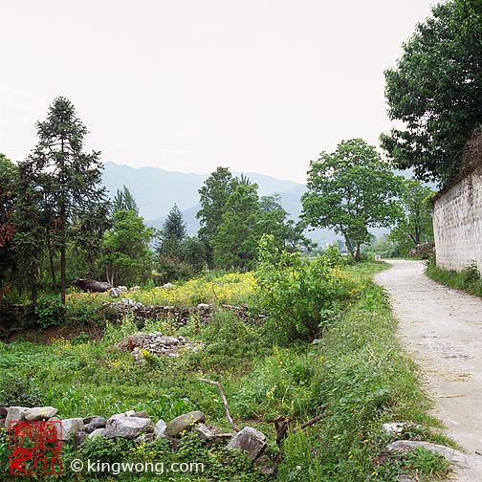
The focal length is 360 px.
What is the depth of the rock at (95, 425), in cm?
466.8
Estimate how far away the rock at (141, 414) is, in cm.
483.2
